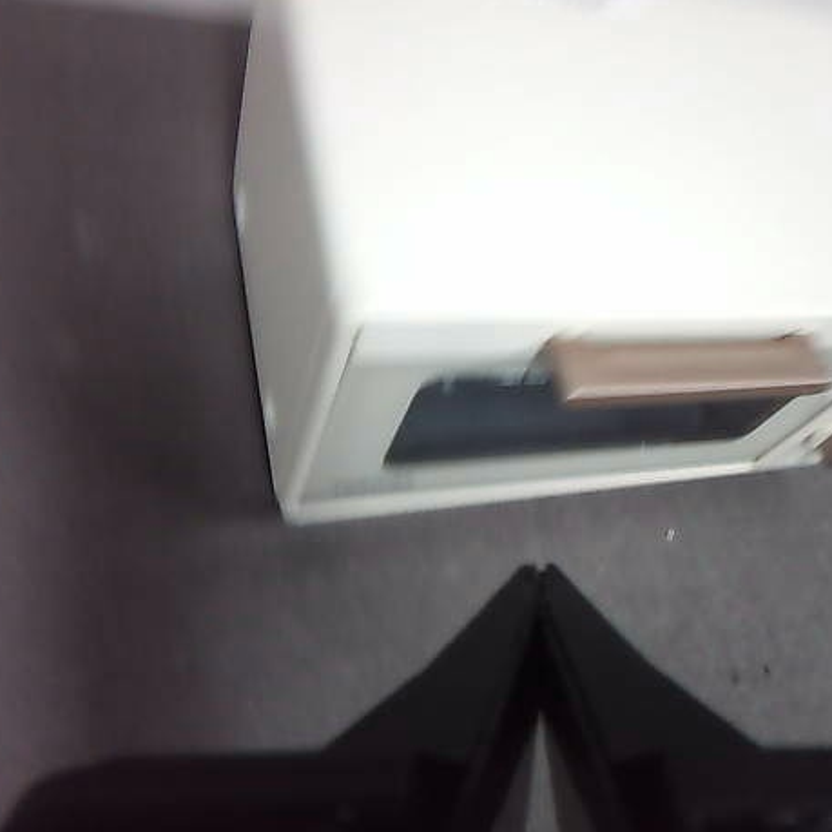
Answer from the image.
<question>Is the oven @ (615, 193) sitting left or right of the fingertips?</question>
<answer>Confirmed: right.</answer>
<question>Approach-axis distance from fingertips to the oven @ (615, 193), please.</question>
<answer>It's 251 millimetres.</answer>
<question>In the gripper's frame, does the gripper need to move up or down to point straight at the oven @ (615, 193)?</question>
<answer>Shift up.</answer>
